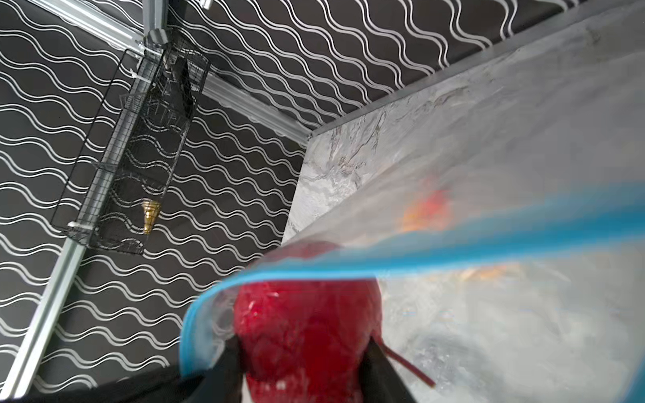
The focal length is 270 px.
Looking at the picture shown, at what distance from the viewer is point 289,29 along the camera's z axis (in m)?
0.440

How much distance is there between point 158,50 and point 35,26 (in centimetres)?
22.1

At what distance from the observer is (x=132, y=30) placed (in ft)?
1.672

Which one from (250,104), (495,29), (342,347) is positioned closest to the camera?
(342,347)

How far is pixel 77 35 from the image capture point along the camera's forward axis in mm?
487

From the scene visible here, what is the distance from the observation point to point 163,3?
397mm

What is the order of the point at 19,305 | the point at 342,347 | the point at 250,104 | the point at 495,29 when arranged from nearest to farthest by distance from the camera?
the point at 342,347 < the point at 495,29 < the point at 19,305 < the point at 250,104

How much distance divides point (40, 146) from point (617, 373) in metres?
0.784

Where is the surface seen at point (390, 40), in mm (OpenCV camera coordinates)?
(100, -228, 407)

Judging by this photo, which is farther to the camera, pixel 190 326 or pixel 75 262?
pixel 75 262

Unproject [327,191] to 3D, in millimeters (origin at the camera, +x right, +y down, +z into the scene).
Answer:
(6, -21, 550)

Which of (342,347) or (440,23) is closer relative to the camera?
(342,347)

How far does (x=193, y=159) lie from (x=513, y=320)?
620mm

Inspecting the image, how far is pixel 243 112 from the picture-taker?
67.2 cm

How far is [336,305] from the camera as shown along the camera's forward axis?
3.13 inches

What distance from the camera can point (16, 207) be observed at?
16.99 inches

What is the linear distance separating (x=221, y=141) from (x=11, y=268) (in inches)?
17.40

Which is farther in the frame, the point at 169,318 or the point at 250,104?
the point at 250,104

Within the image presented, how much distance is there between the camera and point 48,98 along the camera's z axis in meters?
0.460

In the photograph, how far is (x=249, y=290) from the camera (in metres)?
0.085

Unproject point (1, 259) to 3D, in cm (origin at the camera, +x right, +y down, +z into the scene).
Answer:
(-55.2, 9.3, 41.9)

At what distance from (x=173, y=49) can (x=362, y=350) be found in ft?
1.718

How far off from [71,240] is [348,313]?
1.979ft
